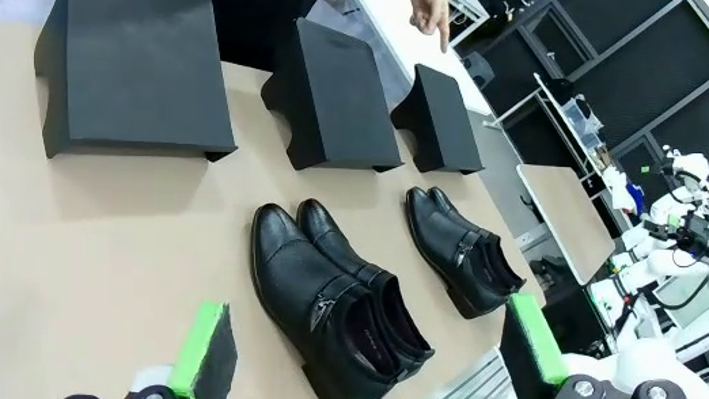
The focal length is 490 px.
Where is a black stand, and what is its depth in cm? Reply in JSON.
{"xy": [433, 113], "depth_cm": 107.0}
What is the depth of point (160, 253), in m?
0.490
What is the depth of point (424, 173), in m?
1.074
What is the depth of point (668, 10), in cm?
382.3
